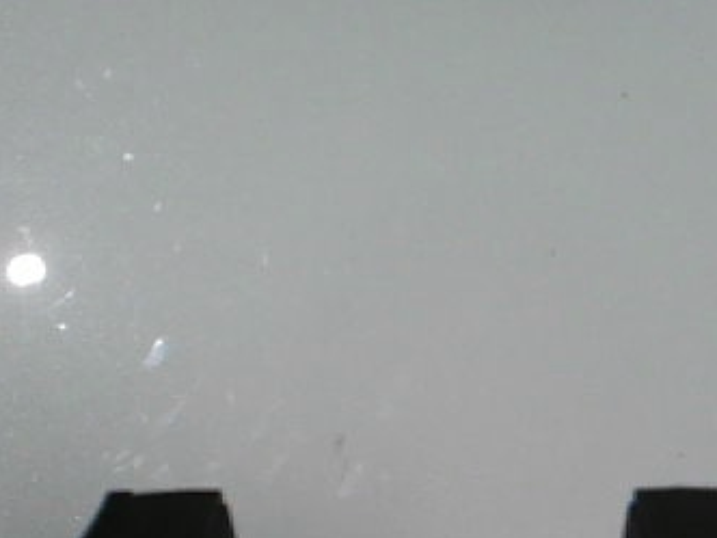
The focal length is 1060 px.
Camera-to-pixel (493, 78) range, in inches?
16.2

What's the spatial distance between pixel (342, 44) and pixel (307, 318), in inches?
4.8

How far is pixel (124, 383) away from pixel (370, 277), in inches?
3.4

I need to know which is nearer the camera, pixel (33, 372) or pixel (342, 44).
pixel (33, 372)

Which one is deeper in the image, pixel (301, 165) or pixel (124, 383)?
pixel (301, 165)

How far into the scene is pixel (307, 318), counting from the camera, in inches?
13.6

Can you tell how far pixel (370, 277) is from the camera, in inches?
14.0

